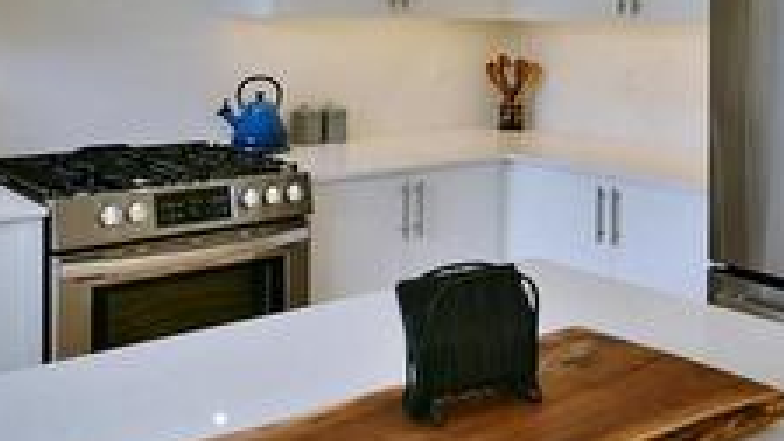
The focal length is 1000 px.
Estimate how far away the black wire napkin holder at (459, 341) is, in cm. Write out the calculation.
Edge pixels: (438, 266), (438, 420)
Real size ≈ 18.0 cm
Size in the image = 420 − 266 = 154 px
Distance from the camera = focal length × real size / size in the image = 1000 × 18.0 / 154 = 116.9 cm
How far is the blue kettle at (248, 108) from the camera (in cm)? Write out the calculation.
Edge pixels: (261, 73), (262, 153)
Real size ≈ 27.1 cm
Size in the image = √((262 − 261)² + (153 − 73)²) = 80 px
Distance from the camera = focal length × real size / size in the image = 1000 × 27.1 / 80 = 338.8 cm
